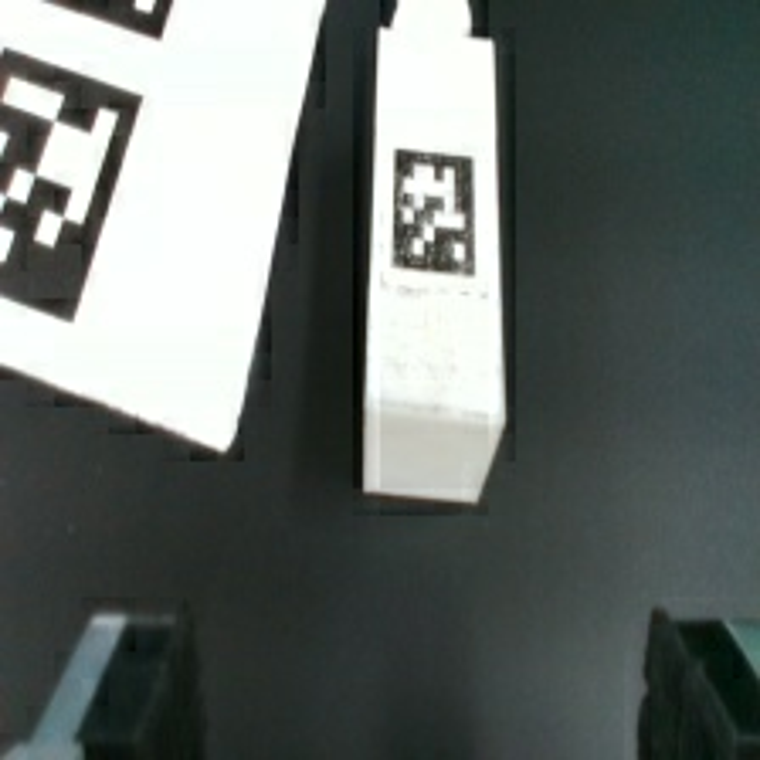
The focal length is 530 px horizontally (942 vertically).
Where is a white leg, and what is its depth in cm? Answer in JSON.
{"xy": [442, 307], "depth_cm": 12.3}
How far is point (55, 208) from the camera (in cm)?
15.9
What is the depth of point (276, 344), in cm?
15.1
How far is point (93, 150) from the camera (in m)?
0.165
